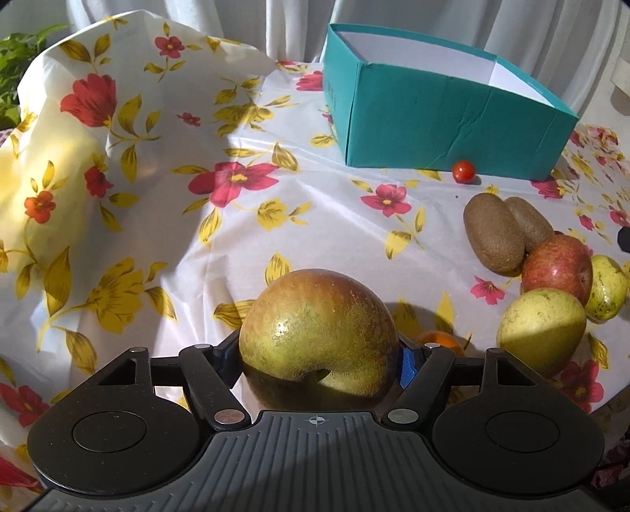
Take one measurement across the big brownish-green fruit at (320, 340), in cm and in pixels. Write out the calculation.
Physical size ≈ 6.2 cm
Endpoints: (239, 340), (397, 340)
Size in pixels = 397 - 239 = 158 px
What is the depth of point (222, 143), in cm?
29.4
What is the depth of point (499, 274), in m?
0.21
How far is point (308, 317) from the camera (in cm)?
9.9
